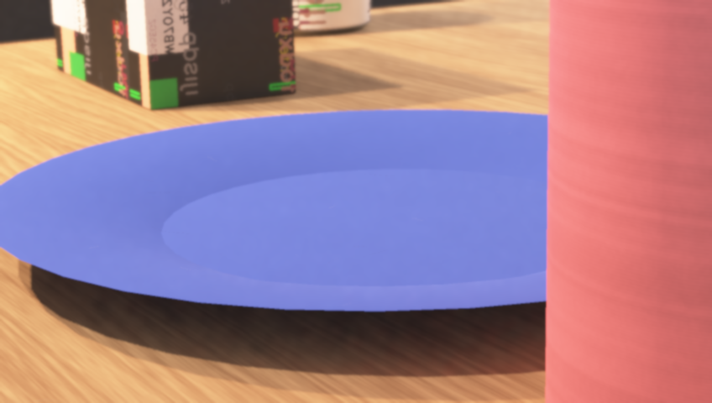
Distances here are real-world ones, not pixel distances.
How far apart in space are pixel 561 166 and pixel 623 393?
0.04 metres

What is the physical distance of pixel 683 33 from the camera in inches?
8.81

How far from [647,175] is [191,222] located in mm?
204

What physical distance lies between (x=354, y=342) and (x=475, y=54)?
16.73 inches

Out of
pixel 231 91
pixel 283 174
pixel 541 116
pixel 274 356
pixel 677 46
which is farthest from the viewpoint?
pixel 231 91

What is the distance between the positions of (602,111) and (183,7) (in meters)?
0.38

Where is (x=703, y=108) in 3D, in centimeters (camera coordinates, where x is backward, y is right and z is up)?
(-22.5, 5.3, 1.4)

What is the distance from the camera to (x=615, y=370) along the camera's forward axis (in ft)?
0.81

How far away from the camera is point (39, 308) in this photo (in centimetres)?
35.5

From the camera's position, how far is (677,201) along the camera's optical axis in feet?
0.76

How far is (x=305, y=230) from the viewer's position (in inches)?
15.88

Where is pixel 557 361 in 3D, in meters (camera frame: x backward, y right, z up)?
(-0.263, 0.036, -0.029)

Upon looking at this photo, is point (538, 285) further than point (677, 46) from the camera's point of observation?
Yes

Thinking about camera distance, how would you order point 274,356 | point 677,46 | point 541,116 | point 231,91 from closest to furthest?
point 677,46 < point 274,356 < point 541,116 < point 231,91

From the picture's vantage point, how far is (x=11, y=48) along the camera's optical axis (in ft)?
2.59

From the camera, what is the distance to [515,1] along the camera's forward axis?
95.0 centimetres

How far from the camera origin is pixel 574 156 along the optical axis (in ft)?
0.81

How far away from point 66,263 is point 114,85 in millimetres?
305

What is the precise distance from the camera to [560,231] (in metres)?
0.26

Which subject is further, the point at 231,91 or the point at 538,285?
the point at 231,91

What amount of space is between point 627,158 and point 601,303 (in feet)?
0.09

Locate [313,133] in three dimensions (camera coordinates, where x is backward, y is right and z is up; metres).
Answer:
(-0.494, -0.014, 0.023)
